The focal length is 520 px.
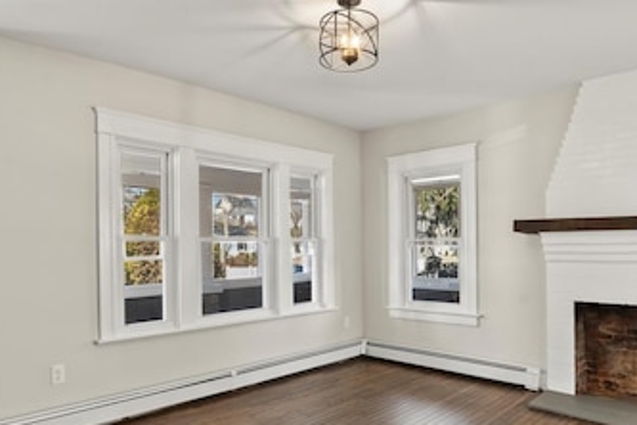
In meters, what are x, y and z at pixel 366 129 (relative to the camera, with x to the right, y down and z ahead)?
(0.55, -0.93, 6.00)

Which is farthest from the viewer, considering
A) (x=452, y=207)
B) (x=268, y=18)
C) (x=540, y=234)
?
(x=452, y=207)

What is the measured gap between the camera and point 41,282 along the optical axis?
137 inches

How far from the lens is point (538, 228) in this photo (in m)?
4.45

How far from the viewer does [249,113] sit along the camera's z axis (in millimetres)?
4890

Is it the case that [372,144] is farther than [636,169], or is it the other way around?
[372,144]

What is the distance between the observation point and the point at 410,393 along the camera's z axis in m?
4.48

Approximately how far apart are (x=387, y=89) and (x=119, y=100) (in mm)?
2169

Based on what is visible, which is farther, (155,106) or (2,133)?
(155,106)

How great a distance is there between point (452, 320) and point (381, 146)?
6.85 ft

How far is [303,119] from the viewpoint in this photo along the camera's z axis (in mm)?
5410

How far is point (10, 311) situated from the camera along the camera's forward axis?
3322 mm

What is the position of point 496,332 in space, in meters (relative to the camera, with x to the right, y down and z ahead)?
(1.70, 1.15, 4.84)

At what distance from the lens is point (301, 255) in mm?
5606

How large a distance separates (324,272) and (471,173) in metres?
1.83

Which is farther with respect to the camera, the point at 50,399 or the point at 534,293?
the point at 534,293

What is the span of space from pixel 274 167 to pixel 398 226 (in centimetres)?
158

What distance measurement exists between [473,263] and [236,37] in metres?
3.07

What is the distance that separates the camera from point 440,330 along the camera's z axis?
5.26 metres

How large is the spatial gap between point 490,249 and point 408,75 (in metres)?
1.88

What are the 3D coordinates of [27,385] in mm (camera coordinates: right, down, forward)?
(-1914, 1148, 3347)

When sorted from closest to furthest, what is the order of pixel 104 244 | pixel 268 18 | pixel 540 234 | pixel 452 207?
1. pixel 268 18
2. pixel 104 244
3. pixel 540 234
4. pixel 452 207

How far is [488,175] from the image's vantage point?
16.5ft
